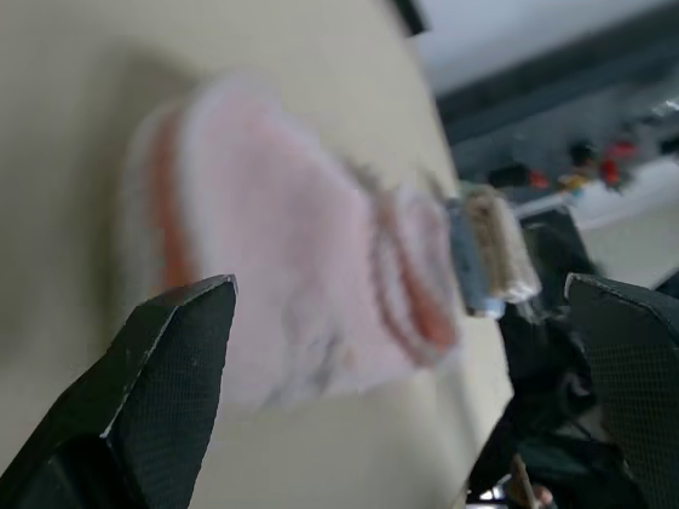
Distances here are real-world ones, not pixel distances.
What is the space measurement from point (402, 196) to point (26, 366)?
25.4 cm

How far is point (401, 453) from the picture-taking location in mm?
266

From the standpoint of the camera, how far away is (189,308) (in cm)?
7.9

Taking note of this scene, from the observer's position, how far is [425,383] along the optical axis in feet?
1.14

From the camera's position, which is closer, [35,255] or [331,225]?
[35,255]

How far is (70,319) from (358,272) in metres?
0.17

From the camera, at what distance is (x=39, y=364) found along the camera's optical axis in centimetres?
9.6

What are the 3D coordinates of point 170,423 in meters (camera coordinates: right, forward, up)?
(-0.024, 0.070, -0.024)

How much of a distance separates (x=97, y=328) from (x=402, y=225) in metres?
0.22

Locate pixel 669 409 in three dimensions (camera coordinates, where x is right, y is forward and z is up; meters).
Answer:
(0.048, 0.067, -0.023)

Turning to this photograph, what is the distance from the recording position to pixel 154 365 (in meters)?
0.07

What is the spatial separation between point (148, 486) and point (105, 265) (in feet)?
0.22

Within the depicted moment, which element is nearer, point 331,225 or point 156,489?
point 156,489

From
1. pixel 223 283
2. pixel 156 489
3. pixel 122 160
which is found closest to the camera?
pixel 156 489

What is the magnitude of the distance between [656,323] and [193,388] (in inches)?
2.88

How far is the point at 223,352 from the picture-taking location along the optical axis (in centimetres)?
9.5

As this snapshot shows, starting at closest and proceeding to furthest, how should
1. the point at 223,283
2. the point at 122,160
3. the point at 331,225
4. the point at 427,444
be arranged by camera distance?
the point at 223,283
the point at 122,160
the point at 331,225
the point at 427,444

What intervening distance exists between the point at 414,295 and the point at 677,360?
0.750ft

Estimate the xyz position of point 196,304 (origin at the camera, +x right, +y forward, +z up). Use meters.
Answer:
(-0.024, 0.083, -0.008)

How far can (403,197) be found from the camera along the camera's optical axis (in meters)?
0.32

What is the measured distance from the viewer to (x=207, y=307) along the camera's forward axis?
88mm

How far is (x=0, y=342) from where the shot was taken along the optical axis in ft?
0.30

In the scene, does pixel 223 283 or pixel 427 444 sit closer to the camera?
pixel 223 283
